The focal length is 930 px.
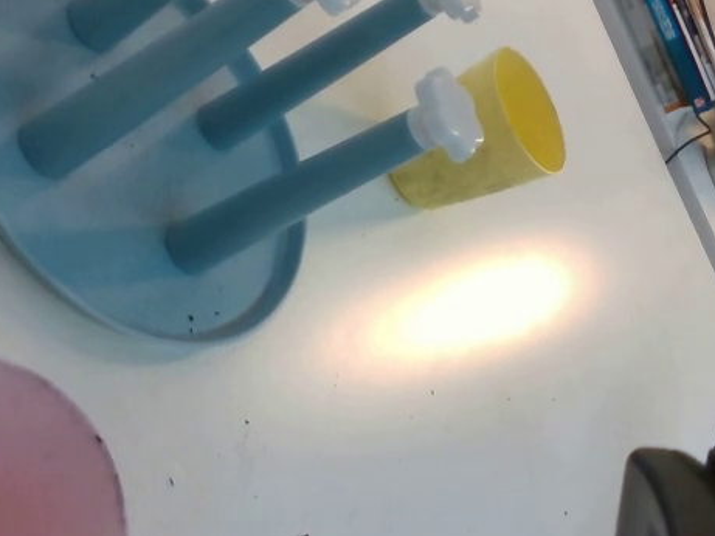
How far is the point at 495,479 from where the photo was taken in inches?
20.76

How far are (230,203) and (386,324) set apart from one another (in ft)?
0.515

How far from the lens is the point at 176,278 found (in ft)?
1.246

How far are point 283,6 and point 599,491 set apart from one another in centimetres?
44.8

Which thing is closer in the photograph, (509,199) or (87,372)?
(87,372)

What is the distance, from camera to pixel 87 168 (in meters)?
0.363

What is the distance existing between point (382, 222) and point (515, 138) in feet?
0.286

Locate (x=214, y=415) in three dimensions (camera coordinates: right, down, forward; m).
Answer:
(-0.057, 0.060, 0.374)

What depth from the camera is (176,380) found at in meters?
0.364

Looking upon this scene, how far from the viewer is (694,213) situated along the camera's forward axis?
1.104 m

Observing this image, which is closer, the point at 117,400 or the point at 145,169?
the point at 117,400

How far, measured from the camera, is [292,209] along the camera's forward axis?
354 millimetres

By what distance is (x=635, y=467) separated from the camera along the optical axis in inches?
4.29

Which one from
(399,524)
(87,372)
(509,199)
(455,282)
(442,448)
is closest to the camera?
(87,372)

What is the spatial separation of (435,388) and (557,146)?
16.7 cm

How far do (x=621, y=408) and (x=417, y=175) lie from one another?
0.918 feet

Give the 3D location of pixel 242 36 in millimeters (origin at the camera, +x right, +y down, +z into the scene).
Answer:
(-37, -74, 299)

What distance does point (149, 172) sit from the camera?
0.390 metres

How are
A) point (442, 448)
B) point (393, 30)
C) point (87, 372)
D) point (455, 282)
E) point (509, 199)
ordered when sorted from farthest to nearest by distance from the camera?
point (509, 199) → point (455, 282) → point (442, 448) → point (393, 30) → point (87, 372)

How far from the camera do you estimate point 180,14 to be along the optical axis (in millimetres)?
446

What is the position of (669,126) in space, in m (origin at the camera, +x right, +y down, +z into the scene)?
(0.371, -0.169, 1.137)

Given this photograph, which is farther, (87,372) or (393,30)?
(393,30)

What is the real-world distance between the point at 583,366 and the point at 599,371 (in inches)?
1.09
